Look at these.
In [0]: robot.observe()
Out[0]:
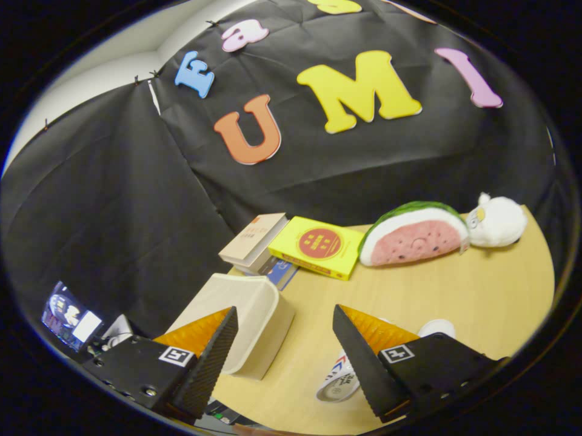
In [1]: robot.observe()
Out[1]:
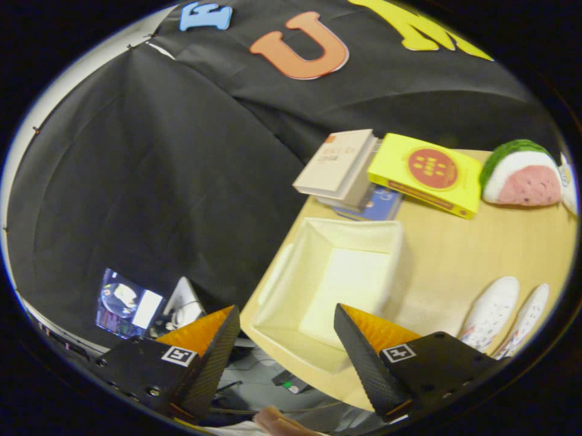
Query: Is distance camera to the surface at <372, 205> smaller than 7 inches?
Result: no
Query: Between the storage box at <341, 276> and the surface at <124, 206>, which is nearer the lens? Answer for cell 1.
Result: the storage box at <341, 276>
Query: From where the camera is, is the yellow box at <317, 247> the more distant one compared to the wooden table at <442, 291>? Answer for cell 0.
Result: yes
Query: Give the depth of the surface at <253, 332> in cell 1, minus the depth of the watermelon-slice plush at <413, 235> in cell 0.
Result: 2.3 inches
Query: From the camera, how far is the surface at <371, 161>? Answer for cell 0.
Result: 22.9 inches
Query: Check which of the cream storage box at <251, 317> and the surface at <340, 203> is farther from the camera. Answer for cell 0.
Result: the surface at <340, 203>
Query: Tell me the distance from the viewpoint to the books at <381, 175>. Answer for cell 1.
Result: 15.9 inches
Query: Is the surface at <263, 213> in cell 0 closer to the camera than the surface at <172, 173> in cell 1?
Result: no
